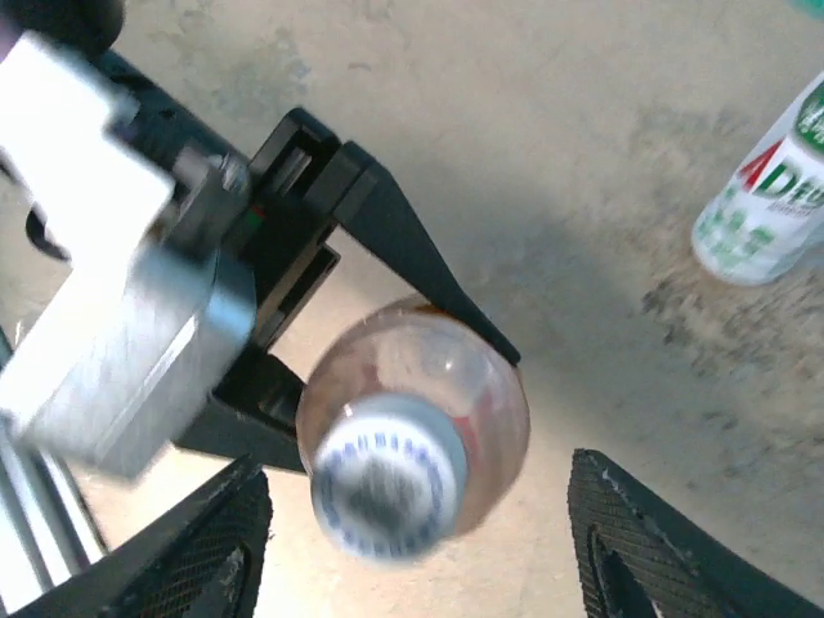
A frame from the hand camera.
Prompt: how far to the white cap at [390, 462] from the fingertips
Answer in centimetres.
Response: The white cap at [390, 462] is 0.7 centimetres away.

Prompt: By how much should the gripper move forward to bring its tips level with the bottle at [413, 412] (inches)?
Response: Still 0.3 inches.

